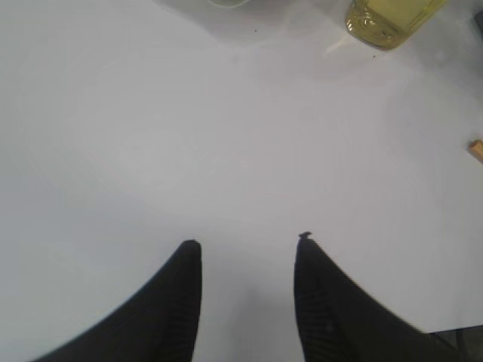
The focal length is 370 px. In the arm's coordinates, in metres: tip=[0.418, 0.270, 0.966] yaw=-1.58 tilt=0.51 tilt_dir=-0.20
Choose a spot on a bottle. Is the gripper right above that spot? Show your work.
Bottle: at (383, 23)
Where the gripper would land: (220, 235)
Error right in the picture: about 0.141 m
Error up in the picture: about 0.188 m
Picture right, in the arm's axes = (cos(yaw), sin(yaw)) = (cos(-1.58), sin(-1.58)) = (-0.009, -1.000)
Picture up, in the arm's axes = (-sin(yaw), cos(yaw)) = (1.000, -0.009)
Move = error right * picture right + error up * picture up = 0.141 * (-0.009, -1.000) + 0.188 * (1.000, -0.009) = (0.187, -0.143) m
Target = tip + move = (0.418, 0.270) + (0.187, -0.143) = (0.605, 0.127) m
Length of the move = sqrt(0.187^2 + (-0.143)^2) = 0.235 m
Lined up (within 0.02 m)? 0.235 >= 0.02, so no
